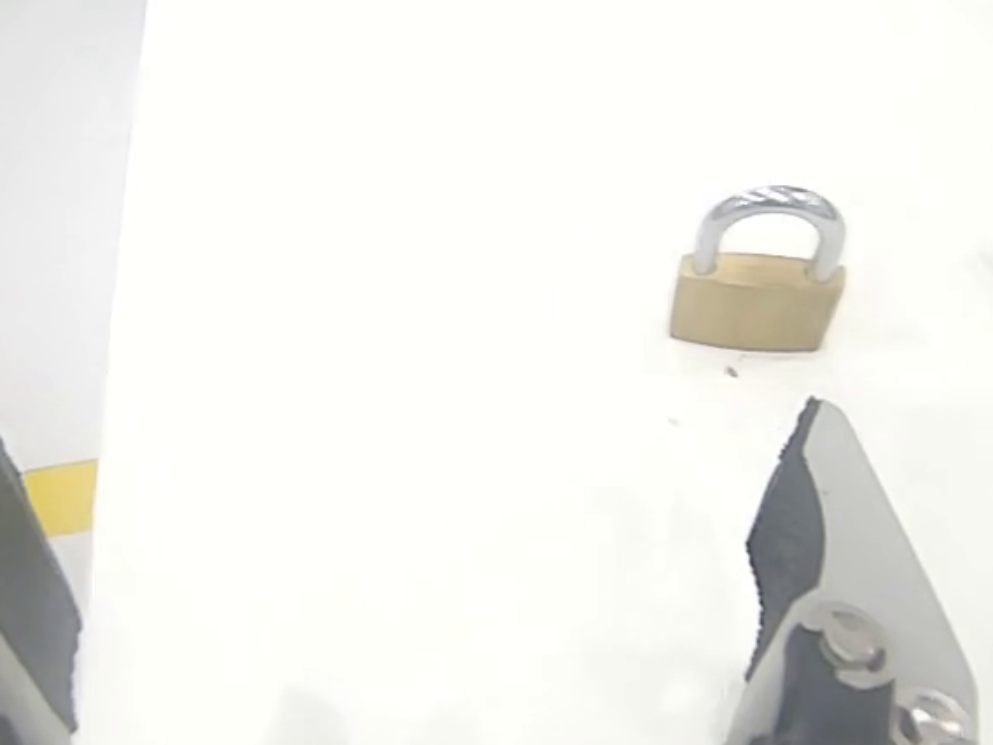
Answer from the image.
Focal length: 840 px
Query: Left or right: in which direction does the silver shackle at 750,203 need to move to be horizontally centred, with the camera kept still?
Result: Left.
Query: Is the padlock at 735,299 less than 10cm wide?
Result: Yes.
